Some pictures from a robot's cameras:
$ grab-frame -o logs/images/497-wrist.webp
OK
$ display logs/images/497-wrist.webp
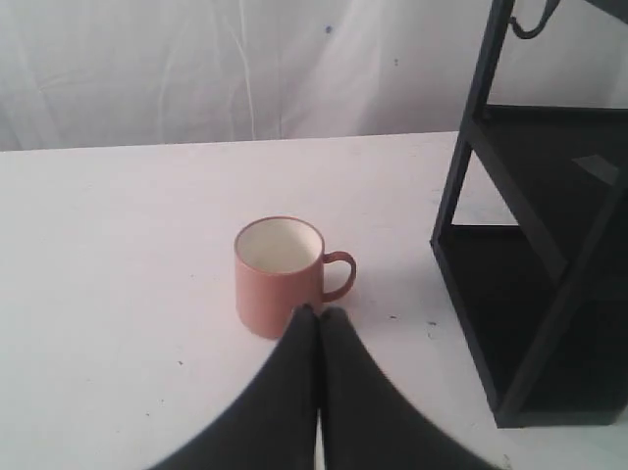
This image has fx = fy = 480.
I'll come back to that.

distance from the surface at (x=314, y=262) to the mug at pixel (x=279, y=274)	34mm
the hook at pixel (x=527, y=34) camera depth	354mm
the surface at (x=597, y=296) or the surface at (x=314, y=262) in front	the surface at (x=597, y=296)
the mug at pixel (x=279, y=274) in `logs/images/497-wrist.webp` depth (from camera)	401mm
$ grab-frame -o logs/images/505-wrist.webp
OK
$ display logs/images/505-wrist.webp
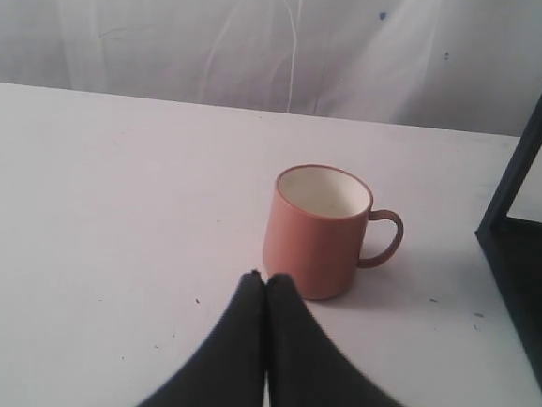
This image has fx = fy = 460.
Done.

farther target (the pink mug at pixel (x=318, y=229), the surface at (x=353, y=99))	the surface at (x=353, y=99)
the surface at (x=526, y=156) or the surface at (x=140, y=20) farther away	the surface at (x=140, y=20)
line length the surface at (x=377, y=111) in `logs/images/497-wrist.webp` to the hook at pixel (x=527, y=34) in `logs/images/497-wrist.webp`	496mm
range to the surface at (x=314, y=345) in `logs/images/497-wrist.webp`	95mm
